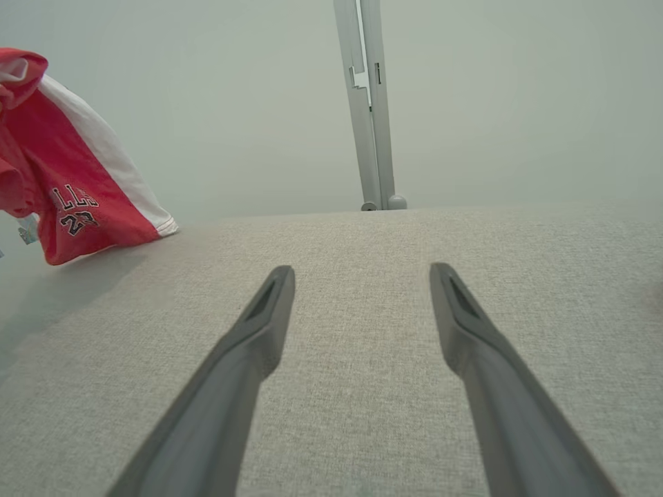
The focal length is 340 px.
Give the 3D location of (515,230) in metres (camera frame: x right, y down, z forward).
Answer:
(0.181, -0.018, 0.326)

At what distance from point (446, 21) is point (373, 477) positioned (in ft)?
2.14

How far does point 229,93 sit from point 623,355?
2.439 ft

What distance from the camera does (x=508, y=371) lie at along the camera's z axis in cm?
6.7

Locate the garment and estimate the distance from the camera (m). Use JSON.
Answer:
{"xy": [32, 152], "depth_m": 0.355}

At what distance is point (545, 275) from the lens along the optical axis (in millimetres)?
259

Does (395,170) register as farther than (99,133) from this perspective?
Yes

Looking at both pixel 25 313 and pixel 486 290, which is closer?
pixel 486 290

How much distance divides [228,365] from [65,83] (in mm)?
996

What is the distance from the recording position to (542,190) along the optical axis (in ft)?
2.17

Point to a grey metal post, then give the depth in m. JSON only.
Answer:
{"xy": [367, 103], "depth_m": 0.654}

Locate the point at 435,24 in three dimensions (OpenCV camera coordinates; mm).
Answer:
(176, -381, 561)

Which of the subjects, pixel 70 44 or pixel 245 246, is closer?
pixel 245 246

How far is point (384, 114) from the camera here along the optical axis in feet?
2.17

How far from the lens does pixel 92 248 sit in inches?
16.88

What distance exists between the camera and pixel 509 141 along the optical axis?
0.63m

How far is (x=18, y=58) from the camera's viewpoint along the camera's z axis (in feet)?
0.92

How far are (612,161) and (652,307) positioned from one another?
532 mm

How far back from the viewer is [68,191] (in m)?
0.38
